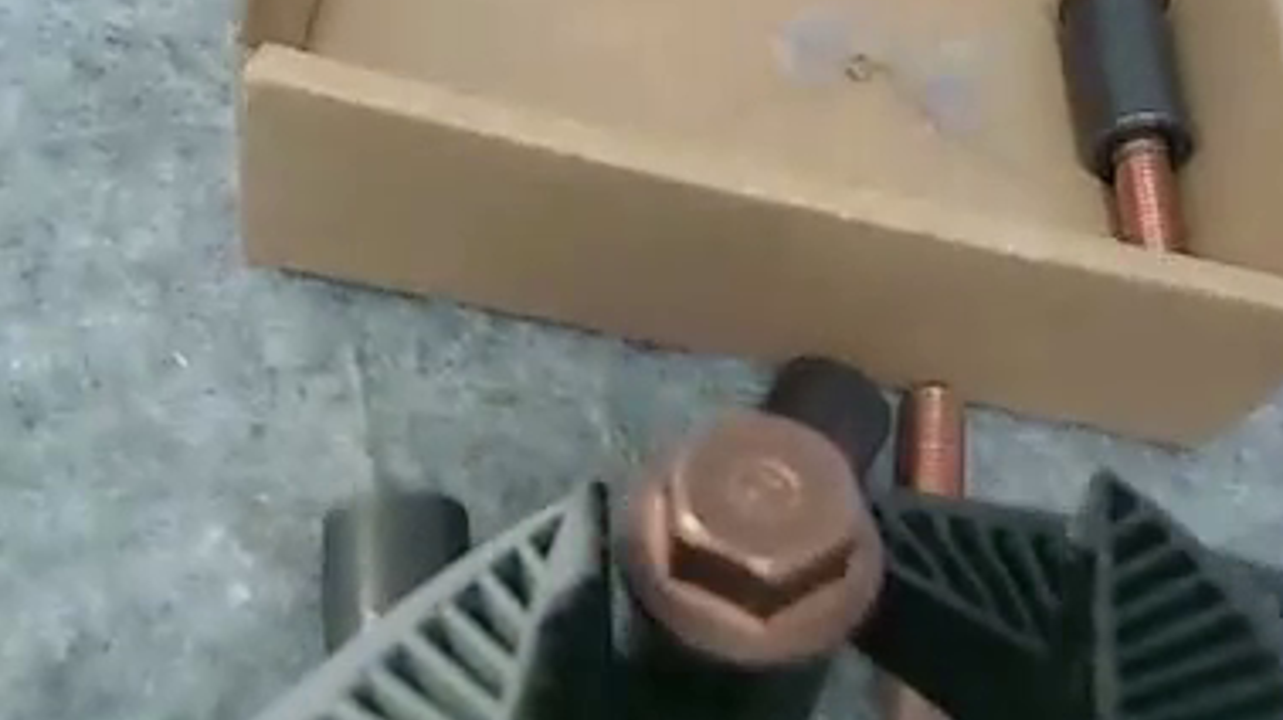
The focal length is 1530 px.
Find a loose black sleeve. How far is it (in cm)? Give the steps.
Location: (388, 548)
Opposite edges: (319, 589), (447, 494)
Apparent span = sqrt((447 - 319)^2 + (589 - 494)^2) = 159 px
True span ≈ 1.9 cm
Distance = focal length * true span / apparent span = 1530 * 1.9 / 159 = 18.3 cm
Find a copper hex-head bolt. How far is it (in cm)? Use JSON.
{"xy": [748, 521], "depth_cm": 11.9}
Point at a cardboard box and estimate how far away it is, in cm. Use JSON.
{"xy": [721, 249], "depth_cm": 20.0}
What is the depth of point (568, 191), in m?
0.191
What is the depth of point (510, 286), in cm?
20.7
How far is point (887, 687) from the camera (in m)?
0.196
